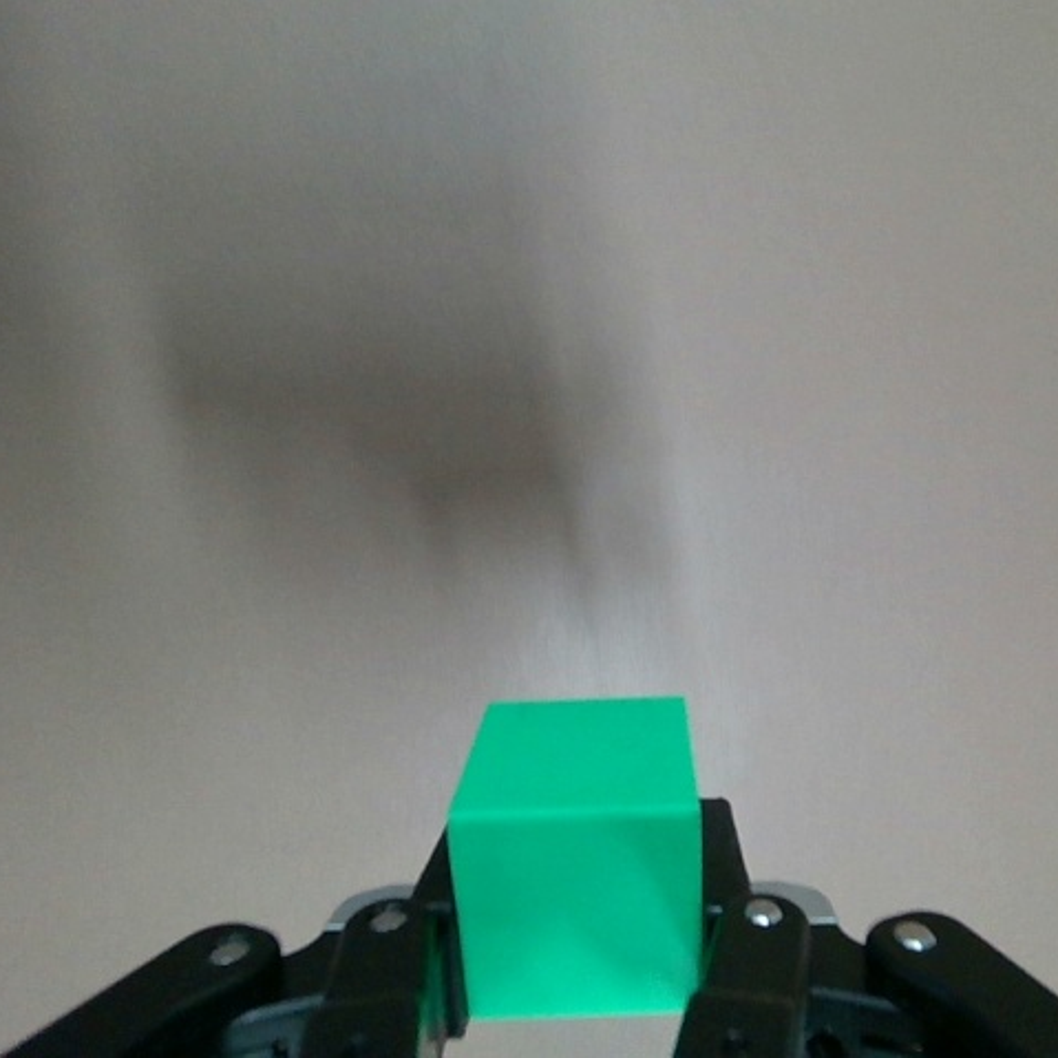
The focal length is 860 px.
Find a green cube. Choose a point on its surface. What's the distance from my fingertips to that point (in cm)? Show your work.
Where the fingertips would meet: pixel (593, 842), depth ≈ 16.4 cm
Green cube: pixel (573, 816), depth ≈ 12.0 cm
Ahead = object depth - fingertip depth = 12.0 - 16.4 = -4.4 cm
Right of the fingertips ≈ 0.0 cm
Down from the fingertips ≈ -2.0 cm
Total distance = √(ahead² + right² + down²) = √((-4.4)² + 0.0² + (-2.0)²) = 4.8 cm
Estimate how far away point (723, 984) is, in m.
0.096
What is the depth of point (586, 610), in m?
0.279
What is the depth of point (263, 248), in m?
0.255
